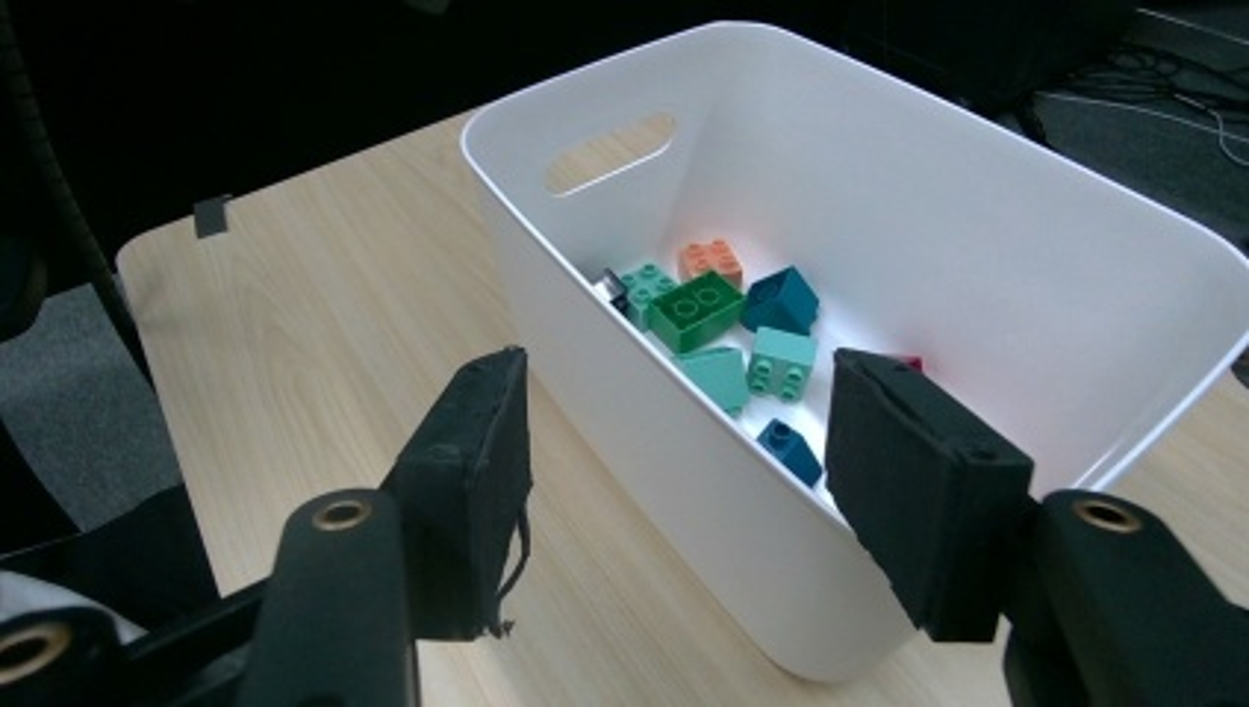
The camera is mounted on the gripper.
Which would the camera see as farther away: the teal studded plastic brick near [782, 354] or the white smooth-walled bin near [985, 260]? My answer is the teal studded plastic brick.
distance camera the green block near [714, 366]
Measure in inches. Its depth is about 12.9 in.
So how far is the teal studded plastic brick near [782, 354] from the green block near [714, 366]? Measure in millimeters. Straight line: 35 mm.
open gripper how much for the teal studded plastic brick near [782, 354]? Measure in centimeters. 2.8 cm
